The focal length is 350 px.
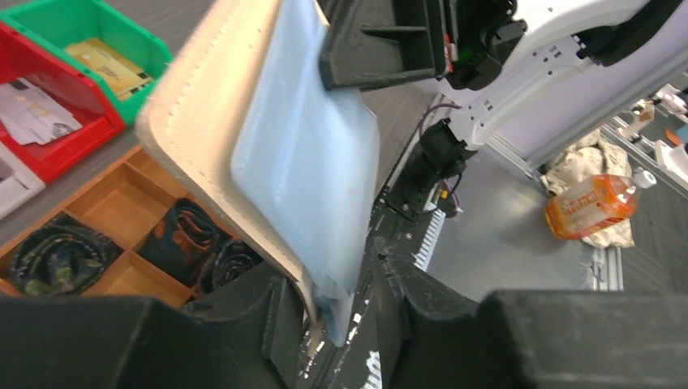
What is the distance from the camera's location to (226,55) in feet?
0.28

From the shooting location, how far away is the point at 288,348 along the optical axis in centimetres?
11.2

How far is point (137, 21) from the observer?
603mm

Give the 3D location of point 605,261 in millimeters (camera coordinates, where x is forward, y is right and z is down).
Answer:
(812, 613, 151)

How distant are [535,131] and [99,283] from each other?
88.9 cm

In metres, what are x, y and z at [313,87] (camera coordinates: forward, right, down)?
(0.124, -0.011, -0.039)

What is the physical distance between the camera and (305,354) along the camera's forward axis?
449 millimetres

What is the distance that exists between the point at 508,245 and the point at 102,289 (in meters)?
0.68

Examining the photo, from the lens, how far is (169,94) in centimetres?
7.3

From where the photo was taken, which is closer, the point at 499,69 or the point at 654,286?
the point at 499,69

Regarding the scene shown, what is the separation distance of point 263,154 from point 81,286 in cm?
34.8

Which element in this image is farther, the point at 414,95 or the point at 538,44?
the point at 414,95

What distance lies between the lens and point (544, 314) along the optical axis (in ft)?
0.11

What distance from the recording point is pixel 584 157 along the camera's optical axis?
32.35 inches

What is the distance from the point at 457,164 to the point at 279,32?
0.51 meters

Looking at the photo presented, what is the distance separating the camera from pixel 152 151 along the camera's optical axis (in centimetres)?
7.0

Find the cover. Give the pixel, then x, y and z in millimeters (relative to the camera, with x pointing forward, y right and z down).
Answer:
(195, 105), at (77, -33, -20)

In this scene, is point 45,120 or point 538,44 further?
point 45,120
